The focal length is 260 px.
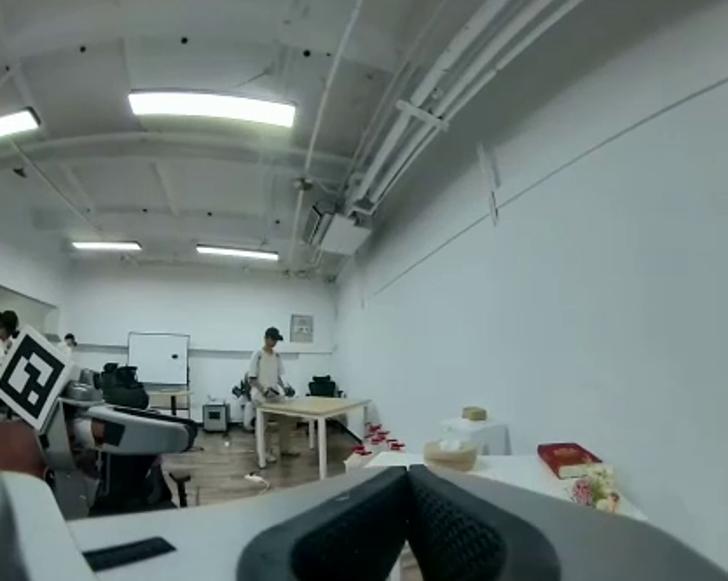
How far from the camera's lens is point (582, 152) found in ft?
3.279

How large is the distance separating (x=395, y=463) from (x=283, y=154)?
10.687 feet

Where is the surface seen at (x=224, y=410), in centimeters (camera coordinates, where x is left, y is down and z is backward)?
(251.6, 200.2, -415.5)

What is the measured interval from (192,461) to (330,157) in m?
3.965

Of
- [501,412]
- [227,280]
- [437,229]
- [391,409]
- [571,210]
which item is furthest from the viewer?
[227,280]

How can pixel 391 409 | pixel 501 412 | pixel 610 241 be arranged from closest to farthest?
1. pixel 610 241
2. pixel 501 412
3. pixel 391 409

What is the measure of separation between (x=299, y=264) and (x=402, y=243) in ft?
9.530

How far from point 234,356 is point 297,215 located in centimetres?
309.5

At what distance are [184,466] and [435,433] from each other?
9.521 ft

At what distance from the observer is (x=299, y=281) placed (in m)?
5.572

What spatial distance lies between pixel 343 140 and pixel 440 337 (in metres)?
2.469

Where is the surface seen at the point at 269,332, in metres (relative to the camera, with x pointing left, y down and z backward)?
(1.189, 0.499, -3.260)

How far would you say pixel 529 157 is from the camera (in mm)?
1363

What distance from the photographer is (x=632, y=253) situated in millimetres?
747

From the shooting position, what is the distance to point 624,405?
2.179ft

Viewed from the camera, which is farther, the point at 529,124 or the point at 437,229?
the point at 437,229

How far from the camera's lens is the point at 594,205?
0.933 meters

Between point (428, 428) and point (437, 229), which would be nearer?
point (428, 428)

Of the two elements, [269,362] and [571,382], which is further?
[269,362]

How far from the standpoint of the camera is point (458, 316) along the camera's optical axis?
1815 millimetres

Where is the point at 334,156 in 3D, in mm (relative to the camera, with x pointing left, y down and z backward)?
(365, -1544, -2980)

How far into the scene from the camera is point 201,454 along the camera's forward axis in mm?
2906

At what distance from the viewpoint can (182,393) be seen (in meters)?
4.003
